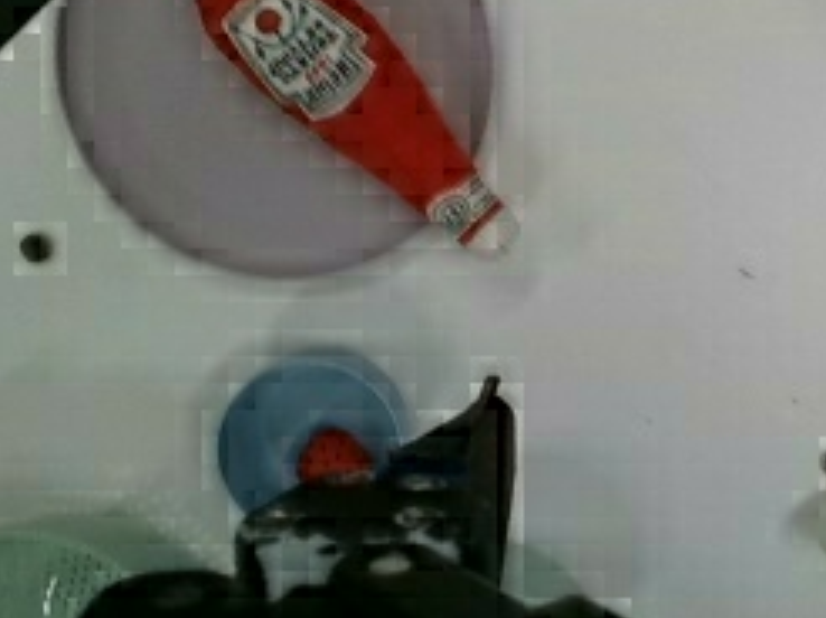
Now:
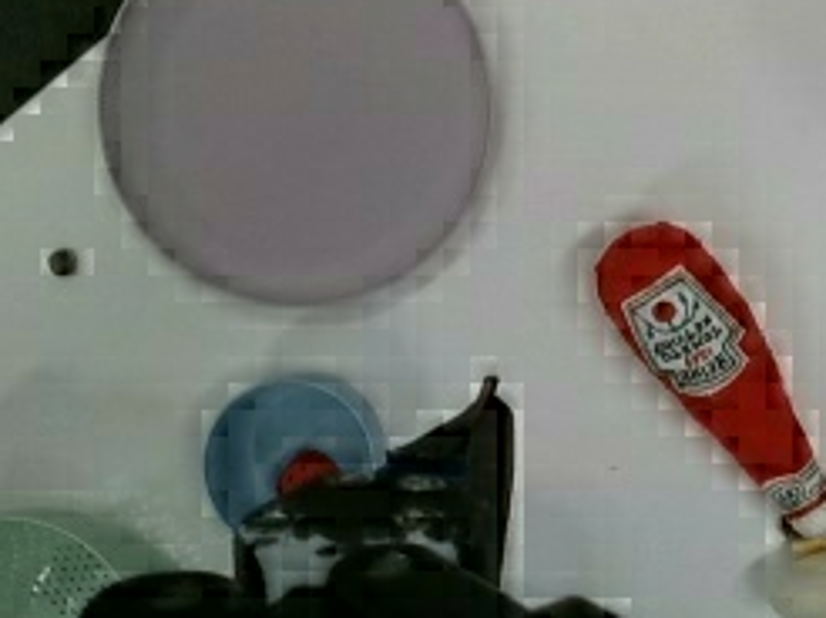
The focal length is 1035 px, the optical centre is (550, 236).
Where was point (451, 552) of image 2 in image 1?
on the gripper
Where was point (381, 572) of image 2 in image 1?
on the gripper
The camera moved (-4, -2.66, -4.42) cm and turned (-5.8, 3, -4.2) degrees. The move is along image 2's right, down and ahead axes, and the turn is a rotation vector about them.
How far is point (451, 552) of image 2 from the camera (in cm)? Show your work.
Same point in image 1: it moves with the camera, so can't triangulate
Depth by eye ≈ 10.8 cm
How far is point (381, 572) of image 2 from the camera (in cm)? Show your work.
Same point in image 1: it moves with the camera, so can't triangulate
Depth by eye ≈ 9.9 cm
